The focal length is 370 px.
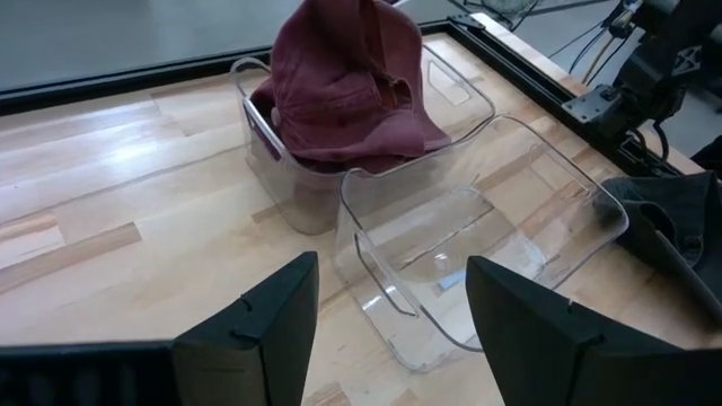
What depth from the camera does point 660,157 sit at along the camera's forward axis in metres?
0.61

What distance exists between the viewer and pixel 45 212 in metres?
0.33

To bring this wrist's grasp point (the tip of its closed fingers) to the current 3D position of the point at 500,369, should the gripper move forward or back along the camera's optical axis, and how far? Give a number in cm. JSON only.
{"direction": "back", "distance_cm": 2.3}

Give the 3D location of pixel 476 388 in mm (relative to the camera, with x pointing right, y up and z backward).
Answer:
(100, -161, -321)

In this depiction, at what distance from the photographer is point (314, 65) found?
0.35 metres

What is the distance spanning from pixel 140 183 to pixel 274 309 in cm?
36.7

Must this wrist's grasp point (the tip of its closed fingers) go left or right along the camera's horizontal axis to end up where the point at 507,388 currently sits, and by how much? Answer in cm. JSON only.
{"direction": "right", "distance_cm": 2.3}

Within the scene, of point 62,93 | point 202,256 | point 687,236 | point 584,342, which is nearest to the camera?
point 584,342

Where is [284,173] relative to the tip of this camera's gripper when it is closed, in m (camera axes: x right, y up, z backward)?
(-0.084, 0.050, -0.232)

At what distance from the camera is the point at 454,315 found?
0.36 metres

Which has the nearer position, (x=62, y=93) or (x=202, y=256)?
(x=202, y=256)

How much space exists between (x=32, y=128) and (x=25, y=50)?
1999 mm

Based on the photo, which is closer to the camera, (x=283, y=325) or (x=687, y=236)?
(x=283, y=325)

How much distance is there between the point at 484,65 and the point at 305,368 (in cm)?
71.1

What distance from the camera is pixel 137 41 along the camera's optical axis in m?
1.98

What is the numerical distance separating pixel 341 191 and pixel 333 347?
136mm

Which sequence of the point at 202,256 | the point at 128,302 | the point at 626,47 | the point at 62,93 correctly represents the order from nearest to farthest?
1. the point at 128,302
2. the point at 202,256
3. the point at 62,93
4. the point at 626,47

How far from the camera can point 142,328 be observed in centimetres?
29.0

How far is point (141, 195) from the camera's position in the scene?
361 mm

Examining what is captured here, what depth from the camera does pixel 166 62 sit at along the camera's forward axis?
1.539 ft

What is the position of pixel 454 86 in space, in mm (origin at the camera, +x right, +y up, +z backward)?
(152, 203, -614)

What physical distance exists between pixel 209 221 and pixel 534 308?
34.3cm

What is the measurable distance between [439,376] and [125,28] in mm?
2485

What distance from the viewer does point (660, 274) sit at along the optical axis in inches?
17.93

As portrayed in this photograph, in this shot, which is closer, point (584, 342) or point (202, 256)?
point (584, 342)

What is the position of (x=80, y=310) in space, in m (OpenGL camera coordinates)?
(-0.226, -0.083, -0.288)

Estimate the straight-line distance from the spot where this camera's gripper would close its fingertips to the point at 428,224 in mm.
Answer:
317
